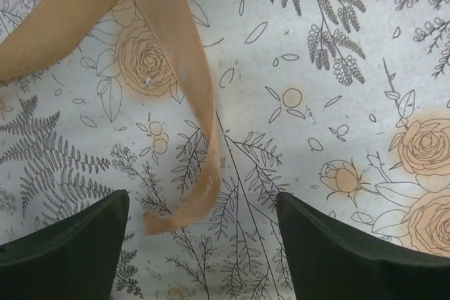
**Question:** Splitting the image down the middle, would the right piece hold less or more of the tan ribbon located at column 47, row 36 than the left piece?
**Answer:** Less.

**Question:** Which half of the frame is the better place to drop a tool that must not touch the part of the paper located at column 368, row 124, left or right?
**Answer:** Left.

